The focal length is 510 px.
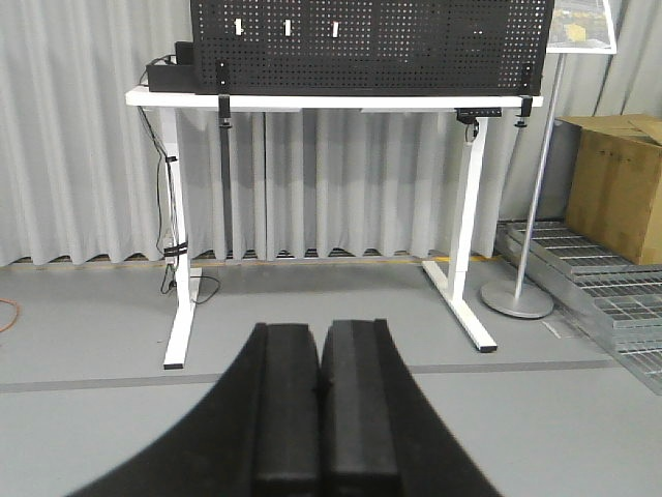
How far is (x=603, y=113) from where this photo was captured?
239.7cm

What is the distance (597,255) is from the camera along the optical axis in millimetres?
2026

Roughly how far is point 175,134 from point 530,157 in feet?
5.51

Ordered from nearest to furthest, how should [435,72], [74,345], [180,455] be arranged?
[180,455] → [435,72] → [74,345]

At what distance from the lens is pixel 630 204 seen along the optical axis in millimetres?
1931

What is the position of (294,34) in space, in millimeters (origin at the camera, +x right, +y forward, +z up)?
(-65, 1354, 506)

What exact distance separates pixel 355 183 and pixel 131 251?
104.6 cm

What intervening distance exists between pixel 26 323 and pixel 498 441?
5.229ft

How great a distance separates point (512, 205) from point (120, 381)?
194.0cm

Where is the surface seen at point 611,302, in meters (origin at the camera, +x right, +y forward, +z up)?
(1.029, 1.804, -0.272)

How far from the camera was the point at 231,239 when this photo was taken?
7.452ft

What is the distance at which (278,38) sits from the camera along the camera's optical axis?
1.35 meters

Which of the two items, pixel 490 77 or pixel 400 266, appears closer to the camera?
pixel 490 77

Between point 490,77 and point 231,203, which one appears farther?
point 231,203

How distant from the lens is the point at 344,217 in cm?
232.5

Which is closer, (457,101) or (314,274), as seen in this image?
(457,101)

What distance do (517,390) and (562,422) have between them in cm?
15.2

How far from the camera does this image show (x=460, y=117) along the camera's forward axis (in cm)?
163.2

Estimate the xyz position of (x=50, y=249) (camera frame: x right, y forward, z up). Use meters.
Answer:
(-1.167, 2.228, -0.102)

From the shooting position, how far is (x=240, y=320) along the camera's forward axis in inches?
73.57

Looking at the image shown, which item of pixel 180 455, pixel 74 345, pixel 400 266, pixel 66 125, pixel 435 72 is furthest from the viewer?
pixel 400 266

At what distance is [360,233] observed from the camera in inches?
91.34

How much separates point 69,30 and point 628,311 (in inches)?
88.93
